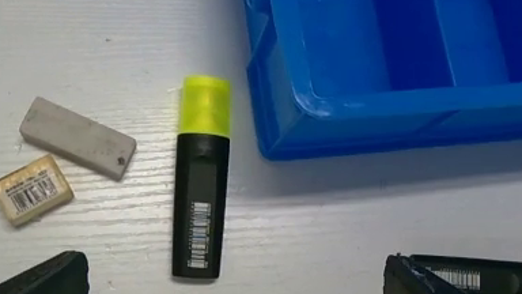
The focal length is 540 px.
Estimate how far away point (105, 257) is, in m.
0.267
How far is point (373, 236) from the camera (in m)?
0.300
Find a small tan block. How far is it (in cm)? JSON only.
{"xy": [31, 189], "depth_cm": 25.7}
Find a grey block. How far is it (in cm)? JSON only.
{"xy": [78, 135], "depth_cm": 27.1}
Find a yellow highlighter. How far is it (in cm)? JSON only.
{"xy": [201, 193], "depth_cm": 26.9}
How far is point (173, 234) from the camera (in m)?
0.270
